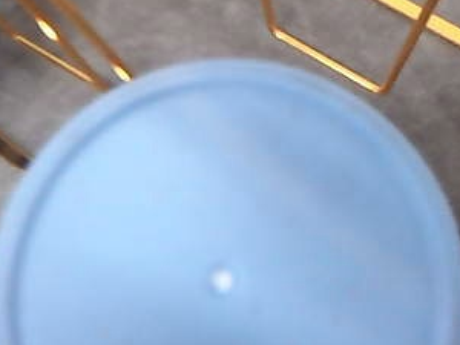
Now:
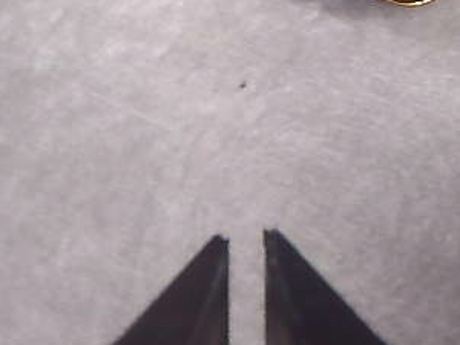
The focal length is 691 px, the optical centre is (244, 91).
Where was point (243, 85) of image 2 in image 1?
out of view
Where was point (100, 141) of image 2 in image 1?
out of view
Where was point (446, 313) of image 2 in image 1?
out of view
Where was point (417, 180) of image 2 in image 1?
out of view
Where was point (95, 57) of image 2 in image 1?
out of view
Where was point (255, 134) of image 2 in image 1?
out of view
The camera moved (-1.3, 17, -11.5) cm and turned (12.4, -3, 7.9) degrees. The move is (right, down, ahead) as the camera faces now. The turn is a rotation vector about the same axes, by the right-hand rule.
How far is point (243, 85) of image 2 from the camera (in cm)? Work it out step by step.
Same point in image 1: out of view, so can't triangulate
Depth by eye ≈ 28.9 cm
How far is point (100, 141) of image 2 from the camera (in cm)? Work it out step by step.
Same point in image 1: out of view, so can't triangulate
Depth by eye ≈ 29.0 cm
